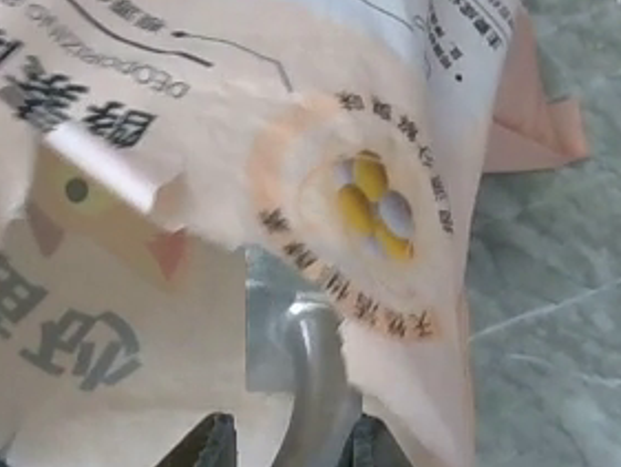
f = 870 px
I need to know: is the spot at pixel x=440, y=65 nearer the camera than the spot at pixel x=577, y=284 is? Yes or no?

Yes

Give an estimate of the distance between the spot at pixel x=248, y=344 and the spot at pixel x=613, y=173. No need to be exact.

8 inches

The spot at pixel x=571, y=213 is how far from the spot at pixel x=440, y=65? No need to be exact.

5 inches

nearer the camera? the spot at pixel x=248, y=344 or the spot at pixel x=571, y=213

The spot at pixel x=248, y=344

